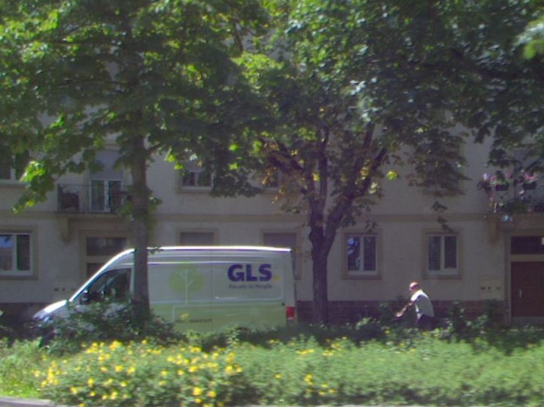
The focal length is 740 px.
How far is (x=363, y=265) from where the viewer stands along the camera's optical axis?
27.3m

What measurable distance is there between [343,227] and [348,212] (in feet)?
1.46

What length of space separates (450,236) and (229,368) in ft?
65.5

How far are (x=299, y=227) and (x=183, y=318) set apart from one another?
11893mm

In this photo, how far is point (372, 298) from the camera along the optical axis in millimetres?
26896

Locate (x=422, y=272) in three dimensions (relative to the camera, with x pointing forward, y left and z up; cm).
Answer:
(2662, -553, -240)

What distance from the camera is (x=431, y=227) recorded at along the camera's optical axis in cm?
2672

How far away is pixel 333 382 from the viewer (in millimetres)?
7690

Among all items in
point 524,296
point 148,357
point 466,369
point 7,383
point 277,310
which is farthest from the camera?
point 524,296

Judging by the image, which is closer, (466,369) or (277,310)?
(466,369)

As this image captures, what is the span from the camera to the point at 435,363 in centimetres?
798

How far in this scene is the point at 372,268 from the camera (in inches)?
1080

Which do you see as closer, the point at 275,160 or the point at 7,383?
the point at 7,383

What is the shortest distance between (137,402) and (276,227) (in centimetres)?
1967

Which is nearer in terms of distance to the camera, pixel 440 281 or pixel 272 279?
pixel 272 279

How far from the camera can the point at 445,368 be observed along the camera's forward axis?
797cm

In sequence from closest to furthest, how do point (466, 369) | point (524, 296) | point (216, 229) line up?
point (466, 369), point (524, 296), point (216, 229)

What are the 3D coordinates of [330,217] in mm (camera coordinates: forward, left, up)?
(23383, -1877, -422)

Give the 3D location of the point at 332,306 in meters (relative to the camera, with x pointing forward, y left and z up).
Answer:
(27.06, -2.23, -3.62)

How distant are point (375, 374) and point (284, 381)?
100cm

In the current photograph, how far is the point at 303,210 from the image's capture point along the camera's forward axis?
24.0 meters

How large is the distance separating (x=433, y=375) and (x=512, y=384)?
84cm

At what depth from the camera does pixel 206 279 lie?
53.7 ft
